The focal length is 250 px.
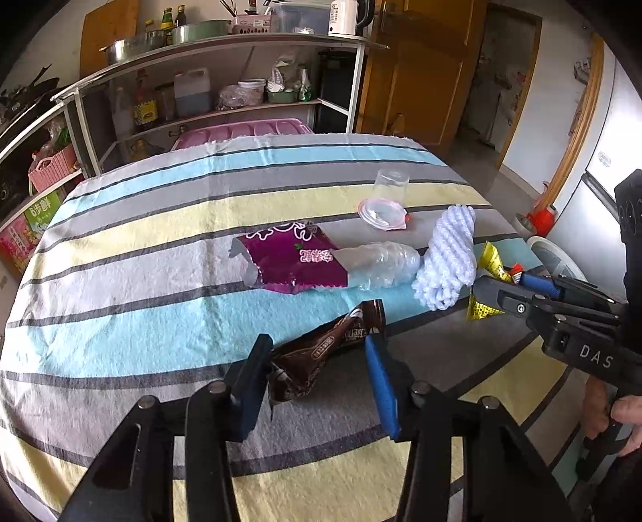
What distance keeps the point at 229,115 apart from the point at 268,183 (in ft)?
3.18

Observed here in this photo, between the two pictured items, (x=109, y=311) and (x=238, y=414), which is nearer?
(x=238, y=414)

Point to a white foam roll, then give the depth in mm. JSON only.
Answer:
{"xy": [450, 257], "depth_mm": 135}

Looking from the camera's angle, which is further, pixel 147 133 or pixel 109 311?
pixel 147 133

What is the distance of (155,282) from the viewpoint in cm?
14.3

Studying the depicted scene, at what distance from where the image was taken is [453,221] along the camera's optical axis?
169mm

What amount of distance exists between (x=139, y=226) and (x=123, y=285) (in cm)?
6.7

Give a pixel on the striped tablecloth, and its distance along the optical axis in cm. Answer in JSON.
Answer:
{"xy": [161, 249], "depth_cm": 16.1}

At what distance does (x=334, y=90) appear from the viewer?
3.064ft

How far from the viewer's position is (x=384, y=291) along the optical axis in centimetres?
15.5

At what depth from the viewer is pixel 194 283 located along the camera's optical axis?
14.6cm

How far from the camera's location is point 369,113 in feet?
3.20

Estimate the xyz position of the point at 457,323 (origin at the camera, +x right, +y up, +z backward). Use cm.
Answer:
(9.3, -3.1, -14.3)

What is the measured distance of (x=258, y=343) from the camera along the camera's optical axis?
0.10 metres

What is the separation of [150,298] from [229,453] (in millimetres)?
107

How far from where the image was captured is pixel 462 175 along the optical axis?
1.53m

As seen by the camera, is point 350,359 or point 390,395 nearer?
point 390,395

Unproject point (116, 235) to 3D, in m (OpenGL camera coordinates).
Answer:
(-0.183, 0.037, -0.168)

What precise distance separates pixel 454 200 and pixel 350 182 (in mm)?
124
